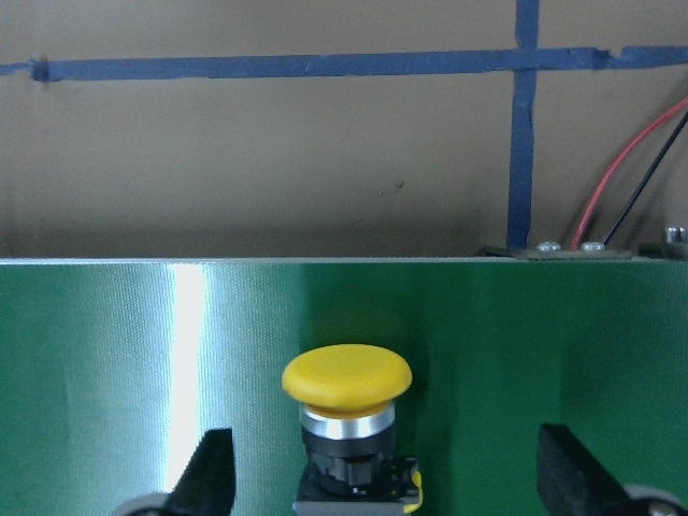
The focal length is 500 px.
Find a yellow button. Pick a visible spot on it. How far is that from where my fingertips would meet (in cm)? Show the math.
Where the fingertips would meet: at (382, 438), depth ≈ 16.0 cm
Yellow button: at (342, 376), depth ≈ 15.5 cm
Forward = object depth − fingertip depth = 15.5 − 16.0 = -0.5 cm
Right of the fingertips ≈ -1.3 cm
Down from the fingertips ≈ -2.1 cm
Distance = √(forward² + right² + down²) = √((-0.5)² + (-1.3)² + (-2.1)²) = 2.5 cm
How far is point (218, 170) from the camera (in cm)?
24.6
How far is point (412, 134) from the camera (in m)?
0.236
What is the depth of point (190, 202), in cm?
24.9
